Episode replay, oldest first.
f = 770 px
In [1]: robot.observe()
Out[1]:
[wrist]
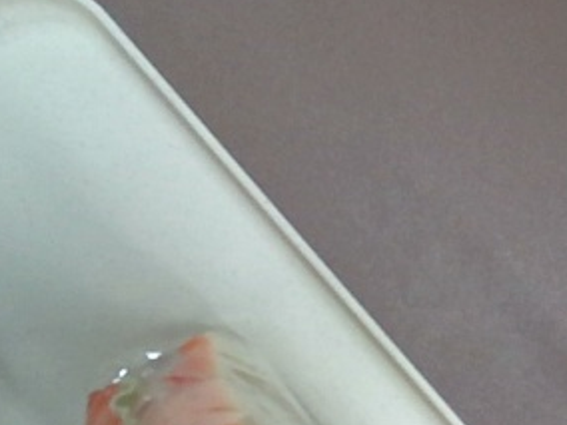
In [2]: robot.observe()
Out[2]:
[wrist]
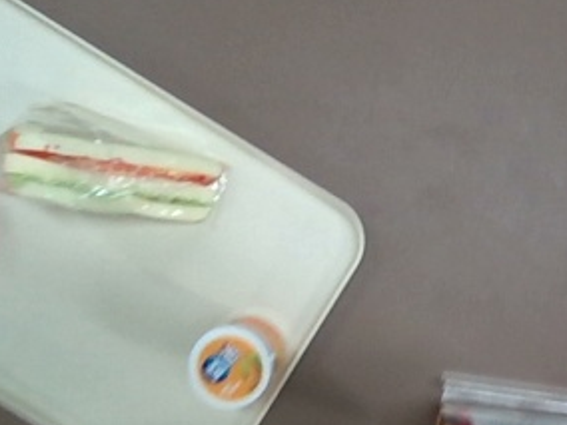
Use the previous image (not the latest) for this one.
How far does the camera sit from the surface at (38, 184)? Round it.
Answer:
Roughly 27 cm from the viewpoint.
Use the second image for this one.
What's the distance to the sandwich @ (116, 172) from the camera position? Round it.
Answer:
The sandwich @ (116, 172) sits about 57 cm away.
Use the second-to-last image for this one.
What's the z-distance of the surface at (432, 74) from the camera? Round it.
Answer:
Somewhere near 26 cm.
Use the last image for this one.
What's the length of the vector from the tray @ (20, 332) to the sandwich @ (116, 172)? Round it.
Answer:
Close to 15 cm.
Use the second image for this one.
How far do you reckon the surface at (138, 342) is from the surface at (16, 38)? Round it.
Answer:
About 25 cm.
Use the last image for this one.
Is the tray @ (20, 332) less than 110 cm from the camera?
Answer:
yes
